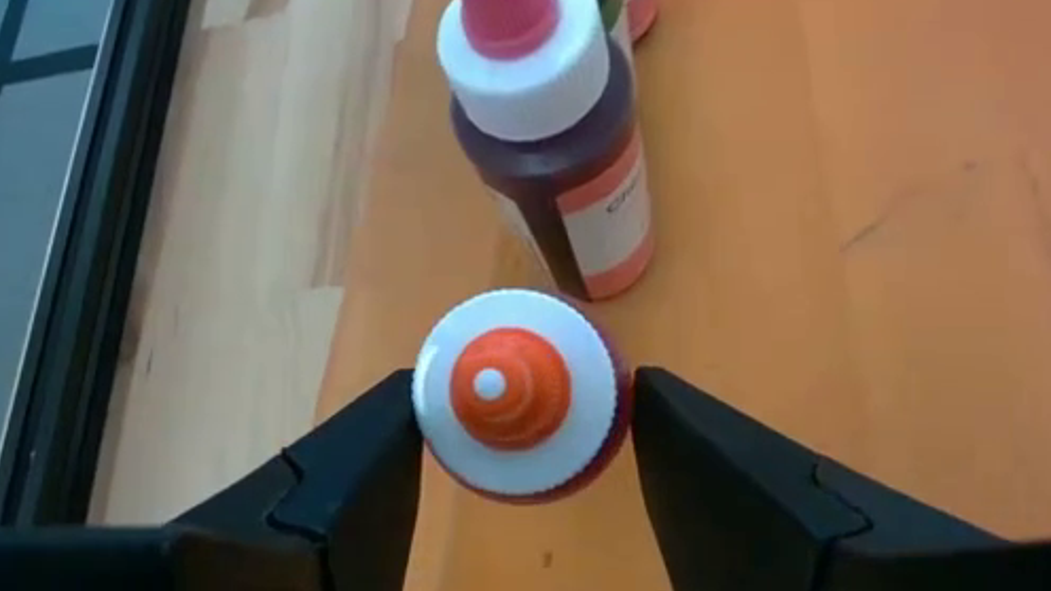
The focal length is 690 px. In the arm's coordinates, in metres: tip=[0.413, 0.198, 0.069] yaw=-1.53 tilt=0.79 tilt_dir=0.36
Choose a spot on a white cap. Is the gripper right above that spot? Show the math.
White cap: at (448, 424)
Going straight down, the gripper lands at: (534, 403)
Gap right in the image ~ -0.008 m
Gap up in the image ~ -0.006 m
Image right, in the arm's axes = (cos(yaw), sin(yaw)) = (cos(-1.53), sin(-1.53)) = (0.041, -0.999)
Image up, in the arm's axes = (-sin(yaw), cos(yaw)) = (0.999, 0.041)
Move = gap right * image right + gap up * image up = -0.008 * (0.041, -0.999) + (-0.006) * (0.999, 0.041) = (-0.006, 0.008) m
Target = tip + move = (0.413, 0.198) + (-0.006, 0.008) = (0.407, 0.206) m
Length of the move = sqrt((-0.006)**2 + 0.008**2) = 0.010 m
Lined up (within 0.02 m)? 0.010 < 0.02, so yes
